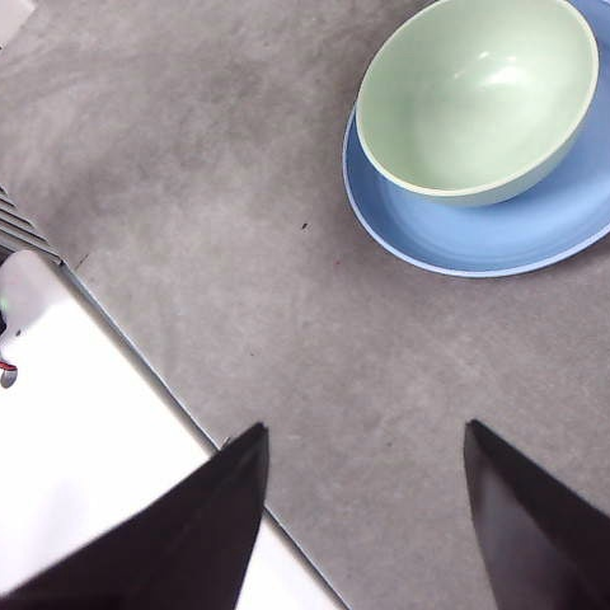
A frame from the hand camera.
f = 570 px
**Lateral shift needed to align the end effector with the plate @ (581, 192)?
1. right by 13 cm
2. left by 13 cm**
1. right by 13 cm

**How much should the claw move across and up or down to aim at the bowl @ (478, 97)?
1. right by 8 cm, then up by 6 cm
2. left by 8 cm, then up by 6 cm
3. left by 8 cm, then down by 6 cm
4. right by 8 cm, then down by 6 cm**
1. right by 8 cm, then up by 6 cm

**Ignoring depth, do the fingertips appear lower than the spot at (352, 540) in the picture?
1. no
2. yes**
1. no

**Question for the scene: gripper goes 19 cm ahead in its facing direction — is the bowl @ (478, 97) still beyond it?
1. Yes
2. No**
1. Yes

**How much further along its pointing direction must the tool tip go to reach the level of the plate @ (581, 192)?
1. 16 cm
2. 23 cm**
2. 23 cm

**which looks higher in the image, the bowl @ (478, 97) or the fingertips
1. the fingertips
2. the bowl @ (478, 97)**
2. the bowl @ (478, 97)

